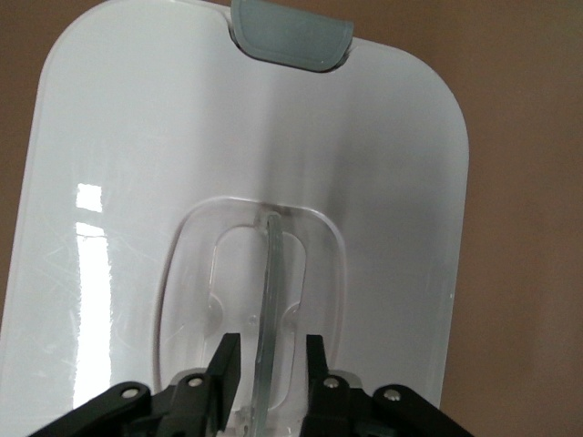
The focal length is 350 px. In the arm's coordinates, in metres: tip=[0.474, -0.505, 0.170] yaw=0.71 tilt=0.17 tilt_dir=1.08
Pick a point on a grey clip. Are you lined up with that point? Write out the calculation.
Grey clip: at (276, 34)
Going straight down, the gripper lands at: (267, 336)
Gap right in the picture ~ 0.010 m
Gap up in the picture ~ 0.165 m
Picture right, in the arm's axes = (cos(yaw), sin(yaw)) = (cos(0.71), sin(0.71)) = (0.758, 0.652)
Picture up, in the arm's axes = (-sin(yaw), cos(yaw)) = (-0.652, 0.758)
Move = gap right * picture right + gap up * picture up = 0.010 * (0.758, 0.652) + 0.165 * (-0.652, 0.758) = (-0.100, 0.132) m
Goal = tip + move = (0.474, -0.505) + (-0.100, 0.132) = (0.374, -0.373) m
Length of the move = sqrt((-0.100)**2 + 0.132**2) = 0.166 m
Lined up (within 0.02 m)? 0.166 >= 0.02, so no
